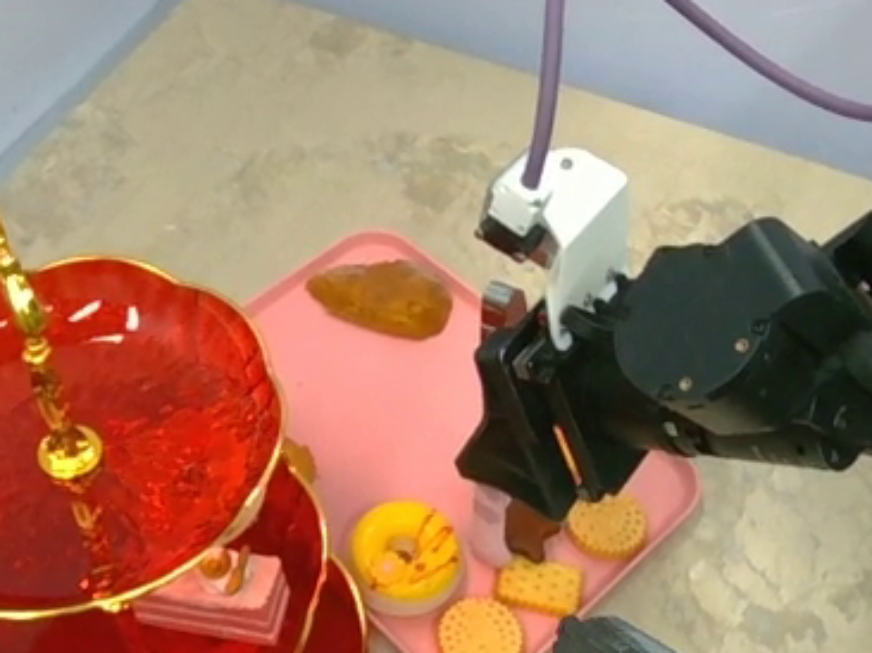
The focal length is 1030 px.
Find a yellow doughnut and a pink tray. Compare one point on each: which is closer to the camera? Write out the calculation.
Yellow doughnut: at (401, 537), depth ≈ 58.5 cm
Pink tray: at (382, 392), depth ≈ 67.0 cm
Compare the depths: 58.5 < 67.0
Closer to the camera: yellow doughnut
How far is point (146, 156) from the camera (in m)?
0.797
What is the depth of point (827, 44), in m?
0.748
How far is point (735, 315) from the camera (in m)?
0.338
